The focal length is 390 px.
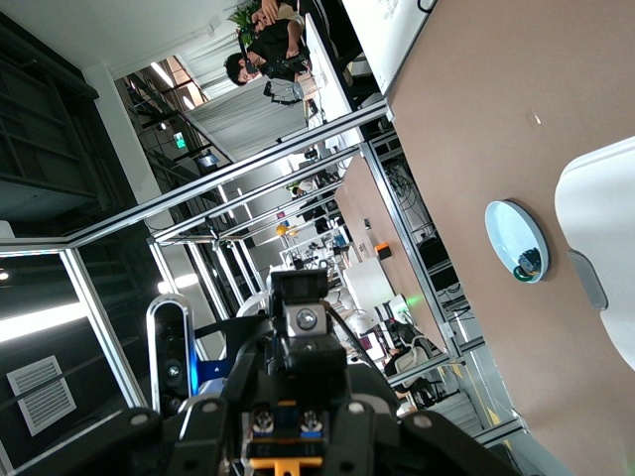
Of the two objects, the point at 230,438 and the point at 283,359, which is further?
the point at 283,359

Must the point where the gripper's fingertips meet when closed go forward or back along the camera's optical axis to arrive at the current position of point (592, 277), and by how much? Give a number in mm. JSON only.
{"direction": "forward", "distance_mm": 206}

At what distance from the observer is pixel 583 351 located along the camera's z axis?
2.418 feet

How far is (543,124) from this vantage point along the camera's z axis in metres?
0.583

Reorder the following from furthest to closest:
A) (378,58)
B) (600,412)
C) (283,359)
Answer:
(378,58)
(600,412)
(283,359)

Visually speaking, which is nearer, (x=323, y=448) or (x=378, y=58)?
(x=323, y=448)

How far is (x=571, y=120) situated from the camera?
1.729 ft

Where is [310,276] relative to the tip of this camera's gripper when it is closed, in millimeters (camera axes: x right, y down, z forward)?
(6, -43, 10)

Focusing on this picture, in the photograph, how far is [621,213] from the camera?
1.012 ft

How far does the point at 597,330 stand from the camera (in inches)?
26.26

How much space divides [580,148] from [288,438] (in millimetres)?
583

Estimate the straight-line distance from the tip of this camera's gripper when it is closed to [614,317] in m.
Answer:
0.356

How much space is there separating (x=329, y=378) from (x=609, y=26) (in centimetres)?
51.0

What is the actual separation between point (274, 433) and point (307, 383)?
0.068 ft

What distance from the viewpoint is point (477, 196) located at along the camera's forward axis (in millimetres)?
901

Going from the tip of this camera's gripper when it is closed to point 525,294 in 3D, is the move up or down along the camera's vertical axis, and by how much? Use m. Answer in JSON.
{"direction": "down", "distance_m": 0.065}

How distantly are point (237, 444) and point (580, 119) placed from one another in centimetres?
58.4

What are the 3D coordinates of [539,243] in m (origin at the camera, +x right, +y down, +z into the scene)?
(0.403, 0.007, 0.702)

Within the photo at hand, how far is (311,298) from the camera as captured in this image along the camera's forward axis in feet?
0.551

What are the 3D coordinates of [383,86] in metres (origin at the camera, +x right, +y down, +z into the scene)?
(0.199, -0.481, 1.204)

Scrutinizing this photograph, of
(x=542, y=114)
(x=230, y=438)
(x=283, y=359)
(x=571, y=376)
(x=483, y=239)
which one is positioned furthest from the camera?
(x=483, y=239)

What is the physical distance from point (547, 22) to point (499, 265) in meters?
0.584

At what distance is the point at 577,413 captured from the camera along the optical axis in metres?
0.865

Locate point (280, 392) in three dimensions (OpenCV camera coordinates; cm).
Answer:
(-1.4, 5.5, 13.7)

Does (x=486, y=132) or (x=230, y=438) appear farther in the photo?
(x=486, y=132)

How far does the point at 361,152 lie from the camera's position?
1939mm

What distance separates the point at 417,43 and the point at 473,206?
409 mm
